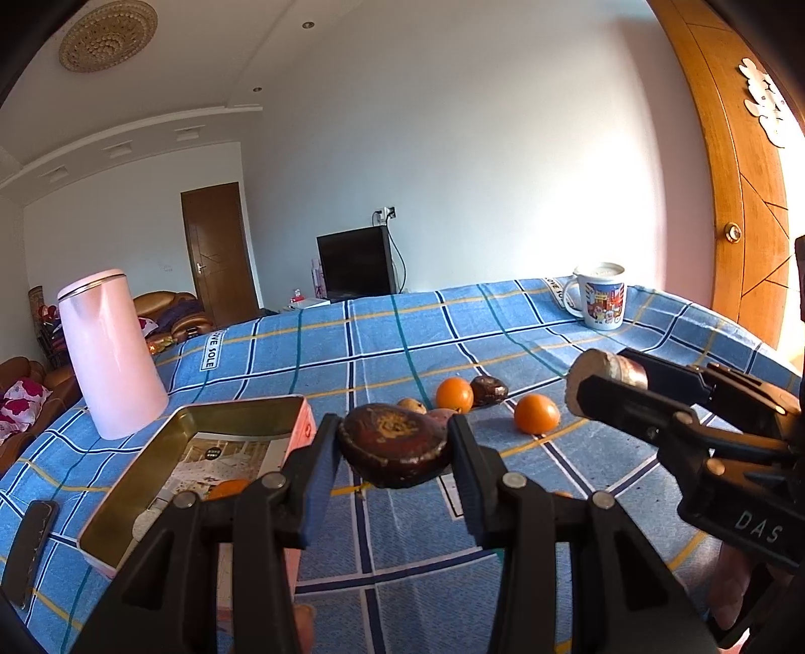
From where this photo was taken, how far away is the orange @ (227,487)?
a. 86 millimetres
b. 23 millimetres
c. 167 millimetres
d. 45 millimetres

c

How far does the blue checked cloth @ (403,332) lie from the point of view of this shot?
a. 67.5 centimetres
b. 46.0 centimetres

b

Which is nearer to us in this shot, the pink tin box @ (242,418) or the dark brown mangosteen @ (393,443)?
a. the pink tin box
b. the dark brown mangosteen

b

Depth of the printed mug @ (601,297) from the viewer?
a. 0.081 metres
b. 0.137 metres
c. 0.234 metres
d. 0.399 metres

d

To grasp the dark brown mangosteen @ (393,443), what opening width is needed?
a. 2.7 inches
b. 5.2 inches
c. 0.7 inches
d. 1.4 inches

d

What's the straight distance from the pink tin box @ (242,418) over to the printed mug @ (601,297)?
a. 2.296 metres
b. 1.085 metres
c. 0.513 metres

c

